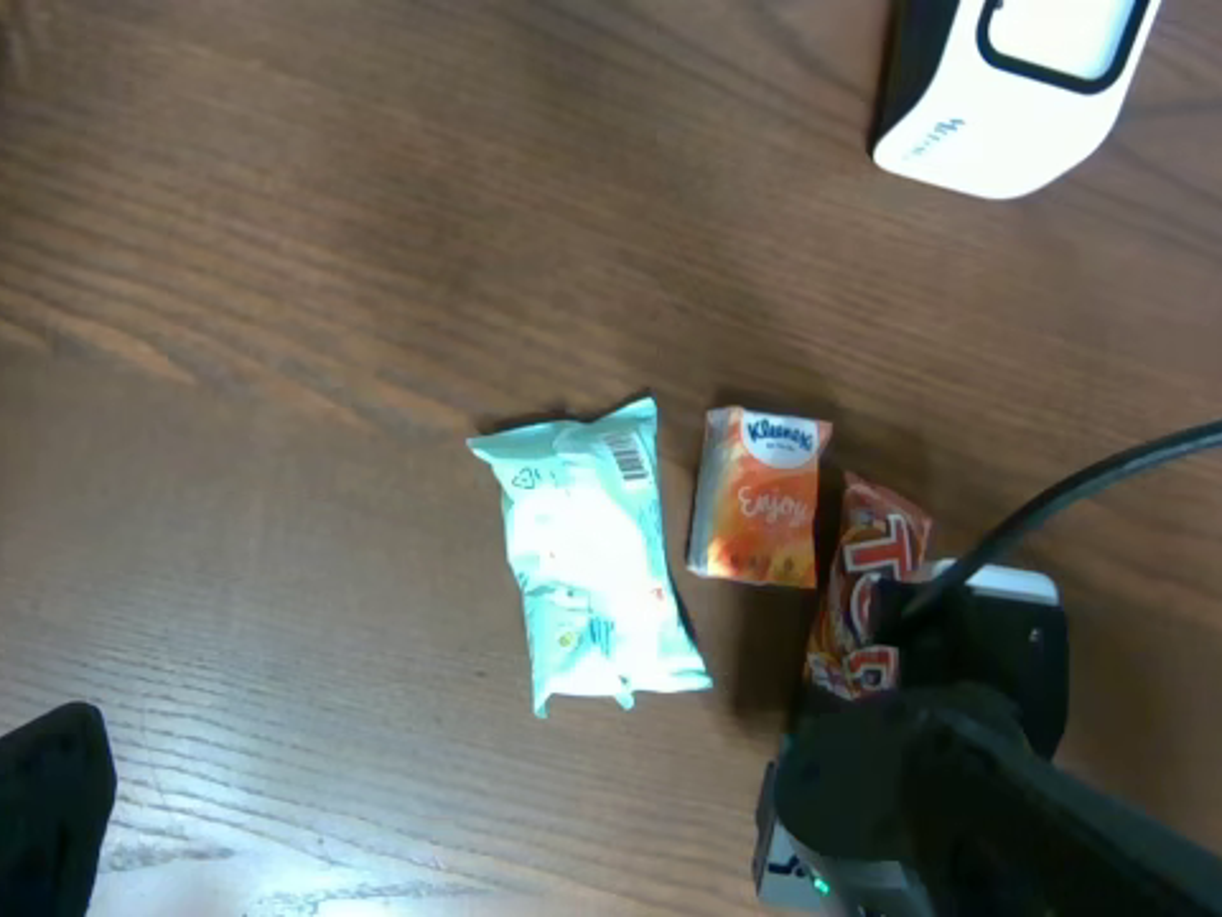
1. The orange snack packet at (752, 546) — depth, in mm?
348 mm
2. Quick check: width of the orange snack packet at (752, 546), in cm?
5 cm
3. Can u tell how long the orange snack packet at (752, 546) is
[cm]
7 cm
